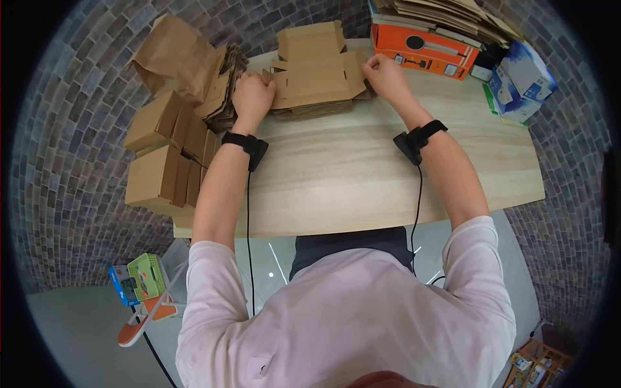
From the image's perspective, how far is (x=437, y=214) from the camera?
367 mm

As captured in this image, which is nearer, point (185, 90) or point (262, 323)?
point (262, 323)

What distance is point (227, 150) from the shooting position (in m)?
0.321

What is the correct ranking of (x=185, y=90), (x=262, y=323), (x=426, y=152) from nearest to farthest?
1. (x=262, y=323)
2. (x=426, y=152)
3. (x=185, y=90)

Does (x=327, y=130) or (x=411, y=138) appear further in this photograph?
(x=327, y=130)

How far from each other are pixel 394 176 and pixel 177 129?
0.465 m

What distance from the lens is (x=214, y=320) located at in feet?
0.640

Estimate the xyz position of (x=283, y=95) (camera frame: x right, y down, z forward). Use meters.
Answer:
(-0.071, -0.243, 0.427)

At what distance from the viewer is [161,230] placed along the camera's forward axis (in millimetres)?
1092

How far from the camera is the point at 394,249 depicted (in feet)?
1.546

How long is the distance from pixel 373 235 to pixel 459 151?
31.5 cm

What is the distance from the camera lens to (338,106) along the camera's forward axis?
431 millimetres

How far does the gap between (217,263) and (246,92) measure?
0.317 metres

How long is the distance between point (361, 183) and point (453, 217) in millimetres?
206

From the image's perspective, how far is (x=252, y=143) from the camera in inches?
14.06

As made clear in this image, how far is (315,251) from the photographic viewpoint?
55.1 cm

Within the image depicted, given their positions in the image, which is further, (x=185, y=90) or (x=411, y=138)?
(x=185, y=90)

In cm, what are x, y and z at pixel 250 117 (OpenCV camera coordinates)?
(-11.9, -15.1, 34.3)

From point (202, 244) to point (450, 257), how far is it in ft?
1.285

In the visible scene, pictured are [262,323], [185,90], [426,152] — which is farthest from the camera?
[185,90]

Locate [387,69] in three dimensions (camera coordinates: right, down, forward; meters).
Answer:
(0.135, -0.234, 0.290)

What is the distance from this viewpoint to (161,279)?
780mm

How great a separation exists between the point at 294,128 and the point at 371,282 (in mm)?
378
